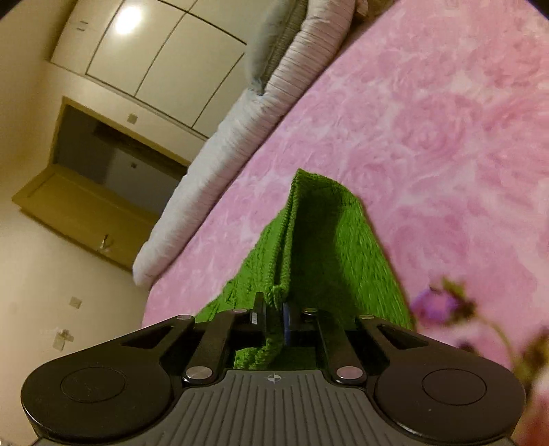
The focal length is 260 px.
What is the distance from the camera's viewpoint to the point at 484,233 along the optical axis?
13.2 cm

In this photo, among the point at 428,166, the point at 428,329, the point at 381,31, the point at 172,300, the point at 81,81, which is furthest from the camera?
the point at 81,81

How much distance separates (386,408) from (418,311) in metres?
0.137

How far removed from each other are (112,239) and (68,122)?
7.815ft

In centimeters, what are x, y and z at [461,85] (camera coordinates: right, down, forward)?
(21.0, -17.0, 19.1)

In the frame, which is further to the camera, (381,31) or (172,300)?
(172,300)

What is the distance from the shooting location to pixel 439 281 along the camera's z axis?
5.94 inches

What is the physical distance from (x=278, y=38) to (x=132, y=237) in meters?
2.164

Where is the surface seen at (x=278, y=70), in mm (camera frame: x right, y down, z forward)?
(10, -472, 614)

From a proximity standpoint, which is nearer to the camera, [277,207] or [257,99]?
[277,207]

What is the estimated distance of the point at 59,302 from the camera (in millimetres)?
1409

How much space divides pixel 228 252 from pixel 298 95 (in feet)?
1.537

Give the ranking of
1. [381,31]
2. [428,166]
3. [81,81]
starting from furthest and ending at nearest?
[81,81]
[381,31]
[428,166]

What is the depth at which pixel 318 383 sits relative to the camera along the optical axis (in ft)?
0.178

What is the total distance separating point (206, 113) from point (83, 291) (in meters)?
1.846

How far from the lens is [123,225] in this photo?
217.8 cm

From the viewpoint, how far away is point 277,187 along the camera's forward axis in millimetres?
507

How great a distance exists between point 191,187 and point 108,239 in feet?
5.290

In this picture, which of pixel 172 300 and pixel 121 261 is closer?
pixel 172 300

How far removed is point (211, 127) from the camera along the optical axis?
82.57 inches

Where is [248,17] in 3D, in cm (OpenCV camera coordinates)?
(-21.4, -178.6, 149.9)

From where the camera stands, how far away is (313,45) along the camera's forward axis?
542 millimetres

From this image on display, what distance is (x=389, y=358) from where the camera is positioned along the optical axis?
60mm
